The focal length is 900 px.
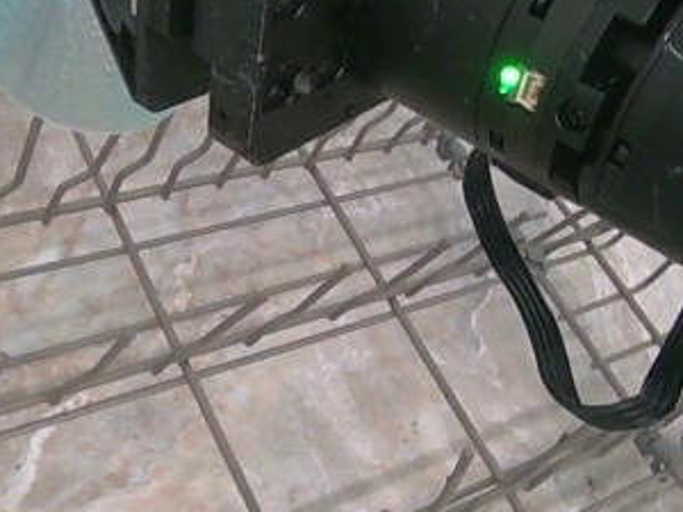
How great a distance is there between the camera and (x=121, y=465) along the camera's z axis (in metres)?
0.368

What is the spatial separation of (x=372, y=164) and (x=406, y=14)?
35.9 centimetres

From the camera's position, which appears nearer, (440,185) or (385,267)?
(385,267)

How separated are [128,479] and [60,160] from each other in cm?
17.6

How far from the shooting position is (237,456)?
390mm

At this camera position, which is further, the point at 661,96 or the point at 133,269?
the point at 133,269

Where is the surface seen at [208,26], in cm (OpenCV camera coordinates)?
(-2.5, -4.4, 16.8)

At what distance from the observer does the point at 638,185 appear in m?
0.150

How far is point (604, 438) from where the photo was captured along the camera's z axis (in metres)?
0.461

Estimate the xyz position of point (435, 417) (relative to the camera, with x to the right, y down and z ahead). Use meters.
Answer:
(0.045, 0.078, 0.438)

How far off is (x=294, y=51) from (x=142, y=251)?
0.930 feet

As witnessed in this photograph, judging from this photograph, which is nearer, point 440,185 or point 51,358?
point 51,358

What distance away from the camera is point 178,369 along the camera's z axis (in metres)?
0.405

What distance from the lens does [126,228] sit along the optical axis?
1.439 feet

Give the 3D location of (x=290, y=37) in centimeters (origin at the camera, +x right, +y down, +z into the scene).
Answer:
(-1.0, -4.0, 16.5)

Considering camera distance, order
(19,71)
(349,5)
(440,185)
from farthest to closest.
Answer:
(440,185) → (19,71) → (349,5)

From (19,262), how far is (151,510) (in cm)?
13.3

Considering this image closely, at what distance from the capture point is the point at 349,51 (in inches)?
7.06

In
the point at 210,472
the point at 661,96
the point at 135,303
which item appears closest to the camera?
the point at 661,96

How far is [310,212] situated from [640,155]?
34.7cm

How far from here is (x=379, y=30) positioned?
17.1 cm

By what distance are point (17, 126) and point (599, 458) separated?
0.343 metres

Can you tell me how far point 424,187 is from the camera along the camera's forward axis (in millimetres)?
528
